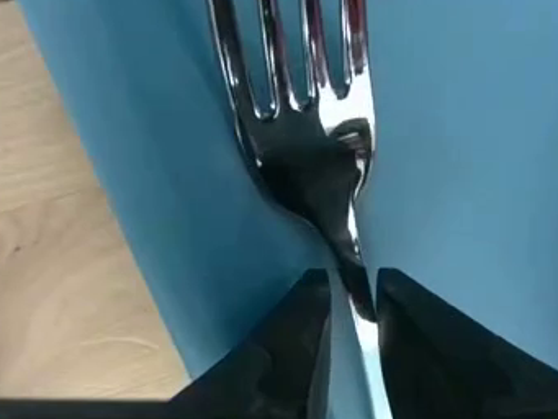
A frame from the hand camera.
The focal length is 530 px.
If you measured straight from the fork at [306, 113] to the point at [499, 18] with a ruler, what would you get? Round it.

0.04 m.

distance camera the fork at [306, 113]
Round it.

0.10 m.

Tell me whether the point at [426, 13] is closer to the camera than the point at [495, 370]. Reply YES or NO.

NO.

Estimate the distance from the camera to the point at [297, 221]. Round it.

0.11 m.

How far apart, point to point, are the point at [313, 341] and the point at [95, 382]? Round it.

0.07 m.

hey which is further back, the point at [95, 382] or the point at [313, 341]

The point at [95, 382].

